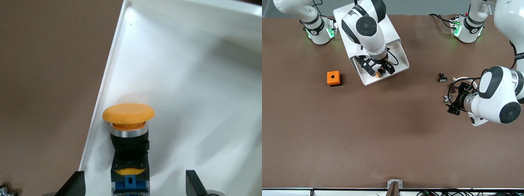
The lateral offset of the button at [128, 150] from the gripper fingertips is 0.3 cm left.
To be aimed dead at the button at [128, 150], I should move in my camera view up.
Measured from the camera, the button at [128, 150] is 13.0 cm away.
